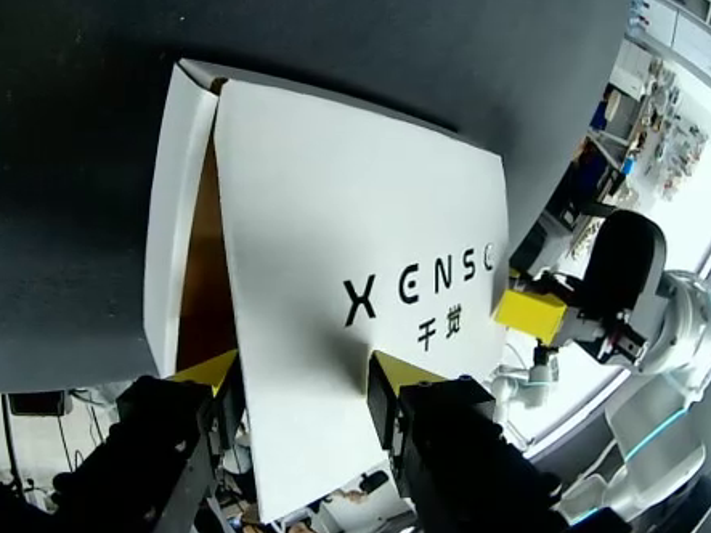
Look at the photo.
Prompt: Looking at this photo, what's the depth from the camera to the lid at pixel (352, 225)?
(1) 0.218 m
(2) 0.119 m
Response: (2) 0.119 m

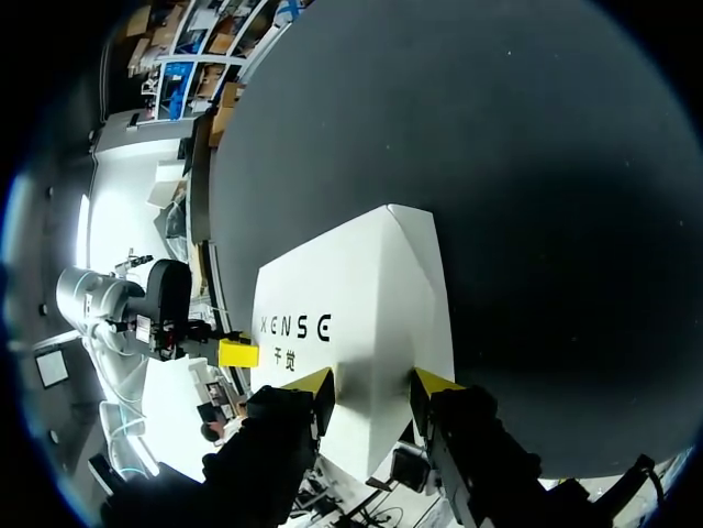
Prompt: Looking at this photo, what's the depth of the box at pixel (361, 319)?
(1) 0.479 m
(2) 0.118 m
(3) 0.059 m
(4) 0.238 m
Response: (2) 0.118 m

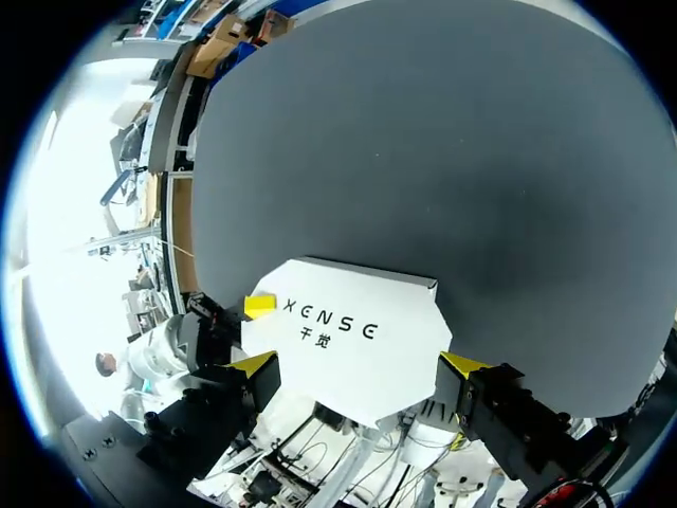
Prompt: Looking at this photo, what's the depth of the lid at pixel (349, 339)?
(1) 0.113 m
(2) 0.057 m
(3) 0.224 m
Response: (3) 0.224 m

